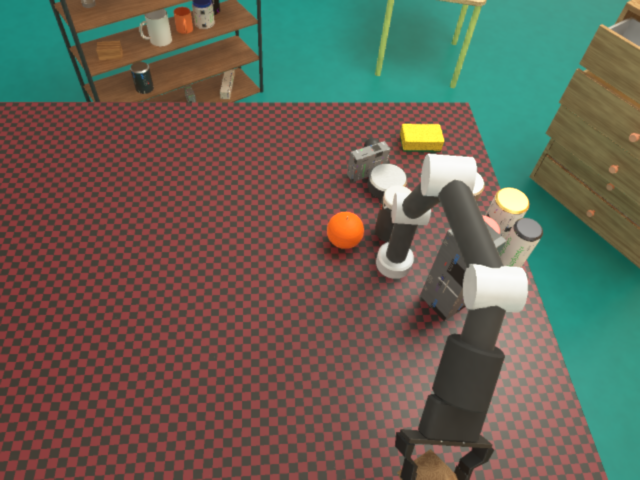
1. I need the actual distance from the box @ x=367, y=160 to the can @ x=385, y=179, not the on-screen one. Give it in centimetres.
5.7 cm.
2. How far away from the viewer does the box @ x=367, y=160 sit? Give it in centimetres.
114.2 cm.
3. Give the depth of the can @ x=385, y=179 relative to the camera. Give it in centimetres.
114.3 cm.
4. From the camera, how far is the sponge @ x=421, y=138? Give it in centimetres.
122.6 cm.
